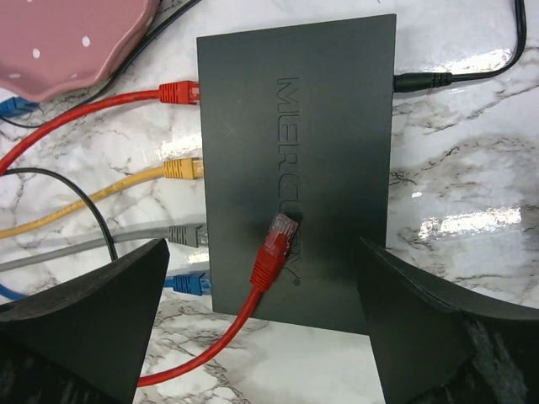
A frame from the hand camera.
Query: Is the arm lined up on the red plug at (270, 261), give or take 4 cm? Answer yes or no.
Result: Yes
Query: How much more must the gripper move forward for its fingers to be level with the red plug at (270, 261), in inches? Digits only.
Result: 0.3
